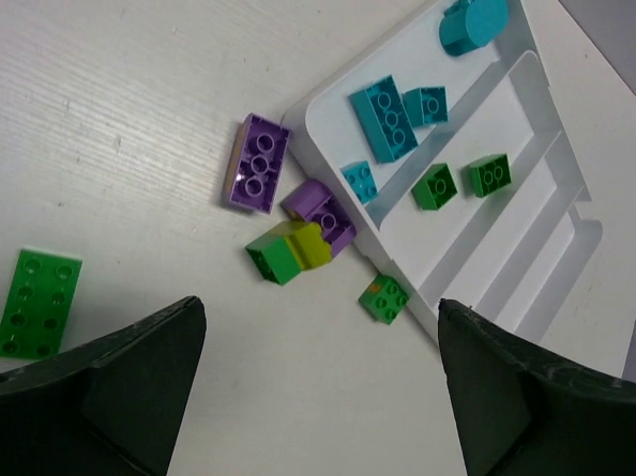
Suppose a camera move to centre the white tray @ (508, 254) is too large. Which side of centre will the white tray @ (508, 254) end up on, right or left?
Left
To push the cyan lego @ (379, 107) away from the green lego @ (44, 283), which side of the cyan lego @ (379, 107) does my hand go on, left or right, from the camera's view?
Left
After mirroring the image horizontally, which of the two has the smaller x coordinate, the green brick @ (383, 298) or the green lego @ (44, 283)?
The green brick
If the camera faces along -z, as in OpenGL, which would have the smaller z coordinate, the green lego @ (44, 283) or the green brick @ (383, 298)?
The green brick
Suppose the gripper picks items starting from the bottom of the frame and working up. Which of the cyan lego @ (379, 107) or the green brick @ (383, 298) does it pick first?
The green brick
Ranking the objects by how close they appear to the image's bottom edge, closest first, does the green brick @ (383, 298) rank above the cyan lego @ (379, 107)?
Yes
